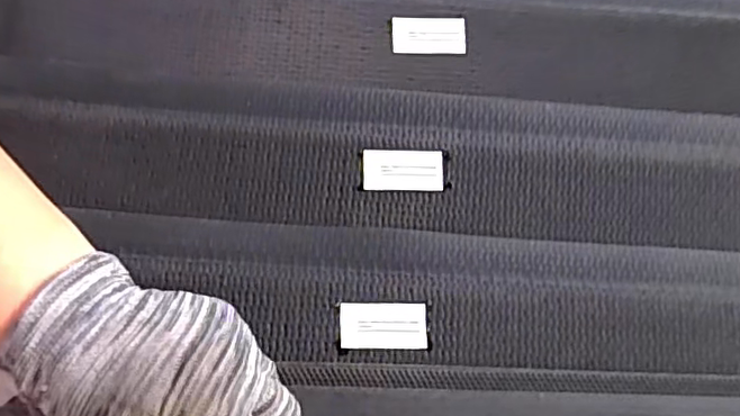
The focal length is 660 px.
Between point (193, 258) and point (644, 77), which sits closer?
point (193, 258)

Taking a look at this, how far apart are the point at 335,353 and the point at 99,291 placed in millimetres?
135

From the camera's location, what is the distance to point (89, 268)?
0.307m

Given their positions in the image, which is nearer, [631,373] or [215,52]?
[631,373]

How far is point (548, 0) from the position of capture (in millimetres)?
460

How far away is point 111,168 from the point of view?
0.415m

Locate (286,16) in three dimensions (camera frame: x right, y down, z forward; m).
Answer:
(-0.057, -0.132, 0.456)

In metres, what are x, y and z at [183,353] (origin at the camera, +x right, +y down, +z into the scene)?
(-0.080, 0.063, 0.287)

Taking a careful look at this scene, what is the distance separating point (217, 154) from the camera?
1.374ft

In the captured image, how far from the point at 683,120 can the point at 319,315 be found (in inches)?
10.57

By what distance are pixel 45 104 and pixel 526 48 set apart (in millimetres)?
316

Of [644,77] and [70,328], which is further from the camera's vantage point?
[644,77]

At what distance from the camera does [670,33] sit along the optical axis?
1.478ft

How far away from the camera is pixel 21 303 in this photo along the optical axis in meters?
0.284

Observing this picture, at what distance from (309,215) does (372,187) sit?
0.043 metres

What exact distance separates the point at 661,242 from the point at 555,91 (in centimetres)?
12.1

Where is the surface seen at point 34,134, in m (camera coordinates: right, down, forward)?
(-0.207, -0.046, 0.415)

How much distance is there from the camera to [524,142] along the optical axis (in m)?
0.424

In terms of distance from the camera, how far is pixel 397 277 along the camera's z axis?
1.280 feet

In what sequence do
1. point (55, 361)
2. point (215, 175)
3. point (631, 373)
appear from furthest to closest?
point (215, 175) → point (631, 373) → point (55, 361)

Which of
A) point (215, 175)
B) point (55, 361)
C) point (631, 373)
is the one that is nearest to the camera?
point (55, 361)

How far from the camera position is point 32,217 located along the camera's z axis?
12.05 inches

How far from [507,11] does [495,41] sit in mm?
24
